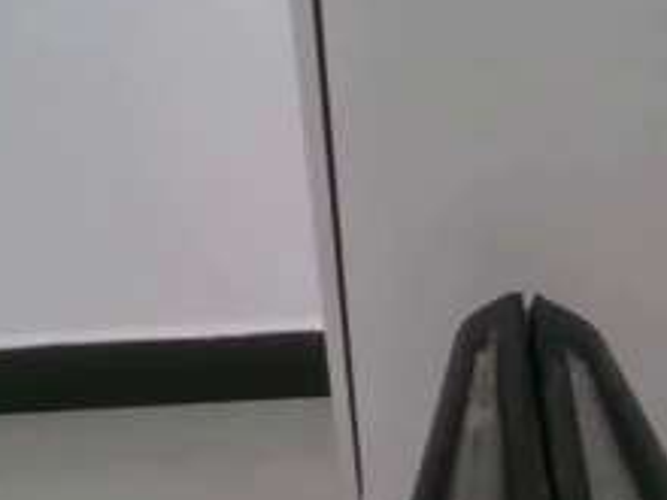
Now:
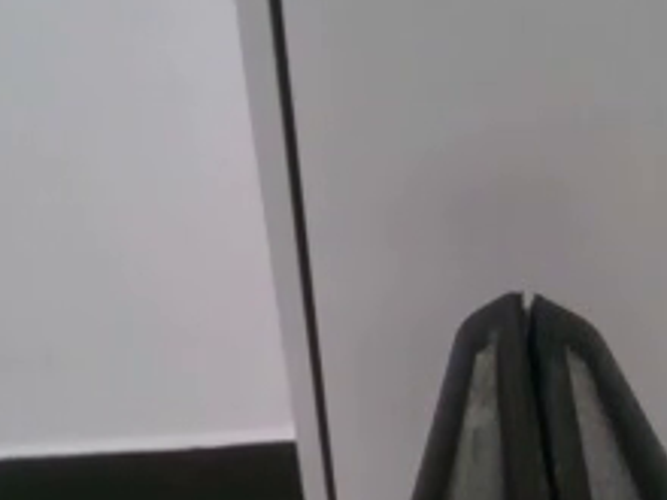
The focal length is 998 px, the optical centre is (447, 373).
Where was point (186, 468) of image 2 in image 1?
[213, 354]
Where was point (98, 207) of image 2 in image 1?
[144, 109]
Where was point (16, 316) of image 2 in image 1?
[70, 209]
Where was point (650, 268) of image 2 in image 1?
[597, 94]
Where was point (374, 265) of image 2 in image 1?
[386, 85]
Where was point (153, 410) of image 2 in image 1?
[185, 300]
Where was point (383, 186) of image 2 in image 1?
[394, 18]
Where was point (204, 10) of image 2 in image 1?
out of view
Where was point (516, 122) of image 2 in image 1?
out of view
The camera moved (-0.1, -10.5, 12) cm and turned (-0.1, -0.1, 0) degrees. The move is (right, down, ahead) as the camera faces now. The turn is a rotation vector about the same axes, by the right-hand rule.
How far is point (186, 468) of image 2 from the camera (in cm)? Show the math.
Match in image 1: (213, 354)
Lens distortion: small
Corrected for the turn = (213, 354) rotated by (0.1, 0.1, 0) degrees = (215, 352)
Parallax in y = 352 - 468 = -116 px
Pixels from centre = 352 - 373 = -21 px
Depth = (focal length × move down - pixels from centre × move ahead) / parallax = (998 × (-10.5) - (-21) × 12) / (-116) = (-10479 - (-252)) / (-116) = -10227 / (-116) = 88.2 cm
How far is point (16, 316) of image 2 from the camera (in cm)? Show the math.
Match in image 1: (70, 209)
Lens distortion: small
Corrected for the turn = (70, 209) rotated by (0.1, 0.1, 0) degrees = (72, 207)
Parallax in y = 207 - 316 = -109 px
Pixels from centre = 207 - 373 = -166 px
Depth = (focal length × move down - pixels from centre × move ahead) / parallax = (998 × (-10.5) - (-166) × 12) / (-109) = (-10479 - (-1992)) / (-109) = -8487 / (-109) = 77.9 cm
